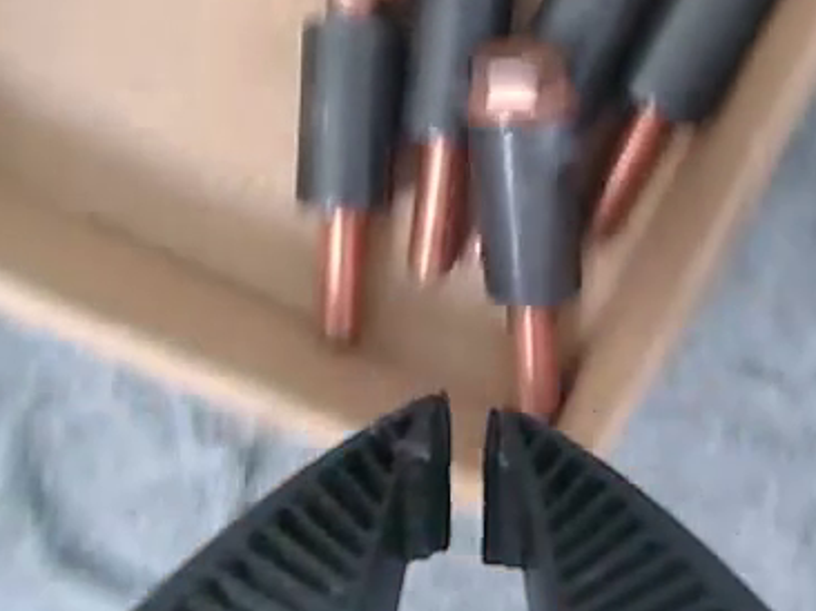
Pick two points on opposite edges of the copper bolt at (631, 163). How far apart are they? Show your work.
Real span ≈ 2.7 cm
Edge pixels: (593, 233), (659, 114)
Apparent span = √((659 - 593)² + (233 - 114)²) = 136 px
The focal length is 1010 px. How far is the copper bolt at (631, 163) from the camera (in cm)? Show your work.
Depth = focal length · real span / apparent span = 1010 · 2.7 / 136 = 20.1 cm
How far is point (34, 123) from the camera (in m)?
0.207
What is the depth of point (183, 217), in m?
0.209
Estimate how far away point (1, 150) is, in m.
0.208
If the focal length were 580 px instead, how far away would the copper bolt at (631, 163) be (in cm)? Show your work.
Depth = focal length · real span / apparent span = 580 · 2.7 / 136 = 11.5 cm
